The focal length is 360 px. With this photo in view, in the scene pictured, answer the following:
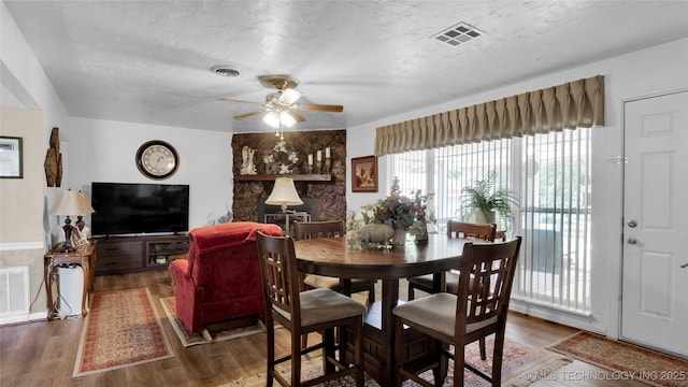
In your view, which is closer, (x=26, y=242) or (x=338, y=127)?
(x=26, y=242)

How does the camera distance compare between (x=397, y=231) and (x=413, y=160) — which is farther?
(x=413, y=160)

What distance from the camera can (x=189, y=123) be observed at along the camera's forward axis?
231 inches

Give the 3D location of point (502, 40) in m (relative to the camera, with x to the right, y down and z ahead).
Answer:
(1.19, -1.15, 2.72)

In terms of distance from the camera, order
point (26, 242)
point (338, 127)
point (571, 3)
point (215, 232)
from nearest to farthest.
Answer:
point (571, 3) → point (215, 232) → point (26, 242) → point (338, 127)

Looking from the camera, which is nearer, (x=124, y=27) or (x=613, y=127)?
(x=124, y=27)

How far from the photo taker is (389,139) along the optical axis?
525 cm

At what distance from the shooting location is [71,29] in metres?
2.56

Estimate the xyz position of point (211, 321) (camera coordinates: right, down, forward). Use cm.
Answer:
(-115, 111, 313)

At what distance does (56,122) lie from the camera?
434 cm

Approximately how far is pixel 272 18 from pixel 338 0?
0.49 m

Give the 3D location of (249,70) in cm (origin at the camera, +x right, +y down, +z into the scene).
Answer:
(-87, -113, 334)

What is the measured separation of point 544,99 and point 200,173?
5.40 meters

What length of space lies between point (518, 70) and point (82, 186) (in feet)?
20.1

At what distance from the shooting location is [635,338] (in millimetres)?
2996

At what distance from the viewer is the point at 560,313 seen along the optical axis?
11.4ft

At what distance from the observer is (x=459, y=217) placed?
446 centimetres

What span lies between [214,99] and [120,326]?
2659 mm

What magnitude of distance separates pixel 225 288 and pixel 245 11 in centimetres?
218

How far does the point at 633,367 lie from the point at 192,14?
392 cm

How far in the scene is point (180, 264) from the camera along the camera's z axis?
11.0ft

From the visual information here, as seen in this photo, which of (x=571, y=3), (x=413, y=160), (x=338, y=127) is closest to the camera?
(x=571, y=3)

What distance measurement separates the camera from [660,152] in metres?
2.88
